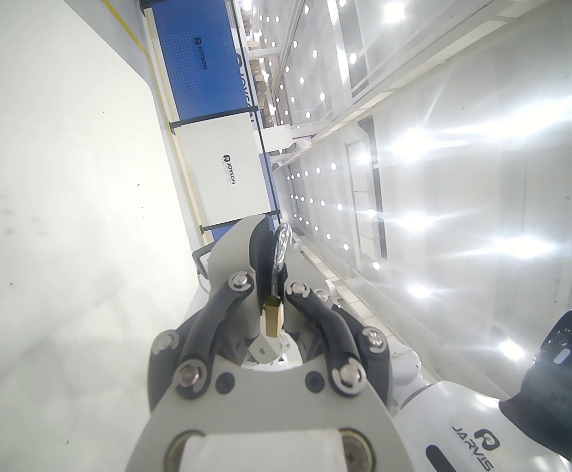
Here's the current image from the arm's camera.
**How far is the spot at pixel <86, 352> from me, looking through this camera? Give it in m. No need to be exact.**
Maybe 0.2 m.

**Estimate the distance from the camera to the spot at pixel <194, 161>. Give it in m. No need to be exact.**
2.7 m or so.

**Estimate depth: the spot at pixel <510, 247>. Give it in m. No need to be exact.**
3.0 m or so.

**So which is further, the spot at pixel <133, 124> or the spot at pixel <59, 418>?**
My answer is the spot at pixel <133, 124>.

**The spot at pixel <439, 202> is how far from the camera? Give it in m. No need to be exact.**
3.8 m or so.

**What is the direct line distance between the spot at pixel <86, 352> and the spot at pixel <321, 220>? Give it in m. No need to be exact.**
Approximately 7.4 m.

